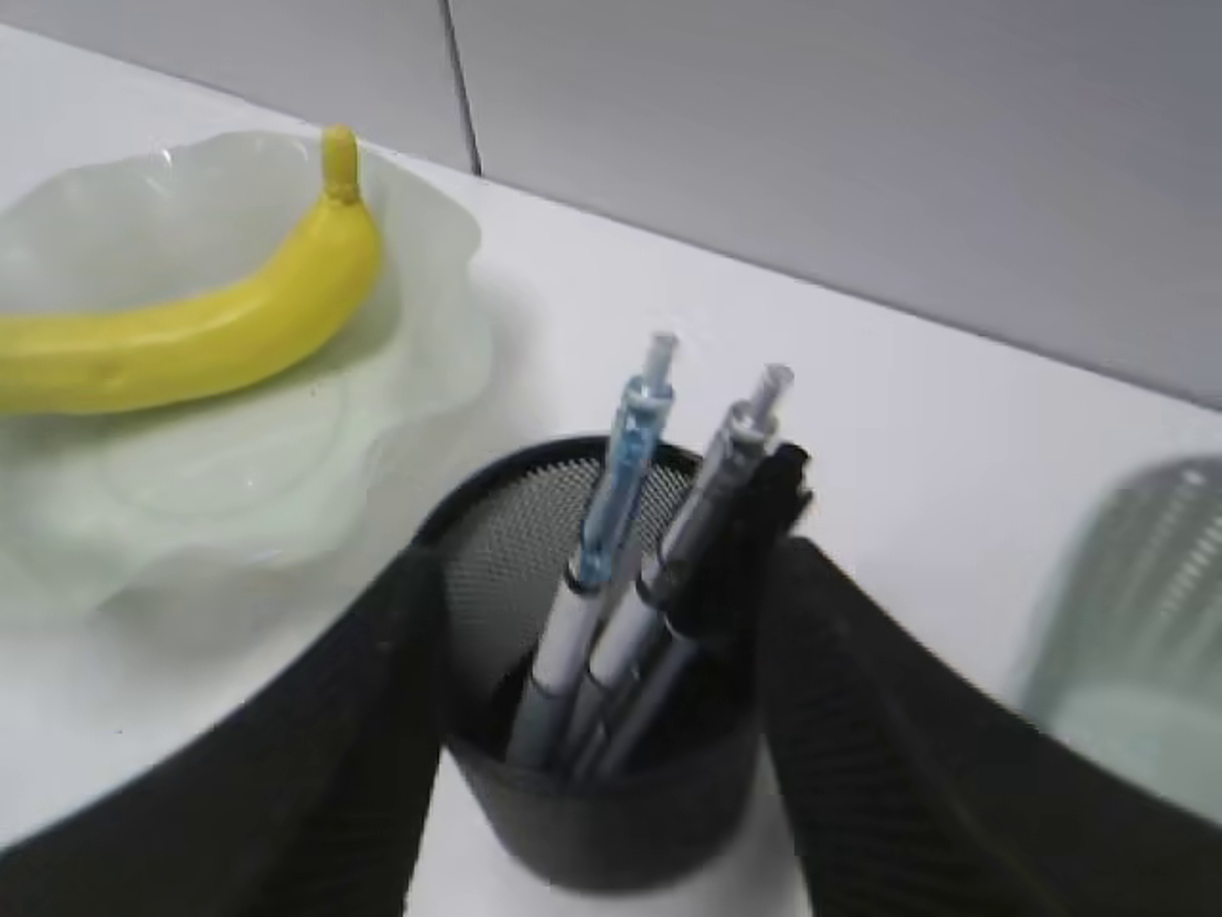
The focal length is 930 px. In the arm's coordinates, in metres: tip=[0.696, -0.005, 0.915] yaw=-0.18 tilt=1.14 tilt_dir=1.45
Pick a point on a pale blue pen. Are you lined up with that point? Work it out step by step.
Pale blue pen: at (558, 669)
Going straight down, the gripper lands at: (645, 802)
Error right in the picture ≈ -0.016 m
Error up in the picture ≈ 0.028 m
Picture right, in the arm's axes = (cos(yaw), sin(yaw)) = (cos(-0.18), sin(-0.18)) = (0.984, -0.179)
Picture up, in the arm's axes = (-sin(yaw), cos(yaw)) = (0.179, 0.984)
Move = error right × picture right + error up × picture up = -0.016 × (0.984, -0.179) + 0.028 × (0.179, 0.984) = (-0.011, 0.030) m
New position = tip + move = (0.696, -0.005) + (-0.011, 0.030) = (0.685, 0.025) m
Length of the move = √((-0.011)² + 0.030²) = 0.032 m
Lined up (within 0.02 m)? 0.032 ≥ 0.02, so no
